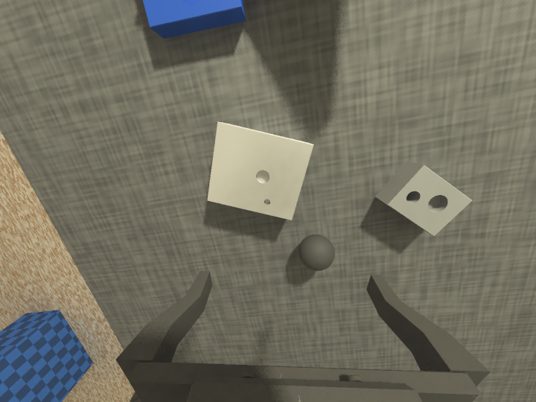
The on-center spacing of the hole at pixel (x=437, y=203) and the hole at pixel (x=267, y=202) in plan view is 0.163 m.
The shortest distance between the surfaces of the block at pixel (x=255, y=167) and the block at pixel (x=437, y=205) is 0.086 m.
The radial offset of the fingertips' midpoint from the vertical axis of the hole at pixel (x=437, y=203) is 0.146 m.
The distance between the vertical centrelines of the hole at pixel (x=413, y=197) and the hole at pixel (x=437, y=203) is 0.025 m.
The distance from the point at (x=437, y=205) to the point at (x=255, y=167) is 0.186 m.
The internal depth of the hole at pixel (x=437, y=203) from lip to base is 0.009 m.
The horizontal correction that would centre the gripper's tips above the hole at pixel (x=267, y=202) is 0.024 m.
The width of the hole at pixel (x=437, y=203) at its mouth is 0.018 m.
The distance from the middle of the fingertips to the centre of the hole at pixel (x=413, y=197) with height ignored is 0.123 m.
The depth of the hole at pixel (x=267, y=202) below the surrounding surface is 0.007 m.
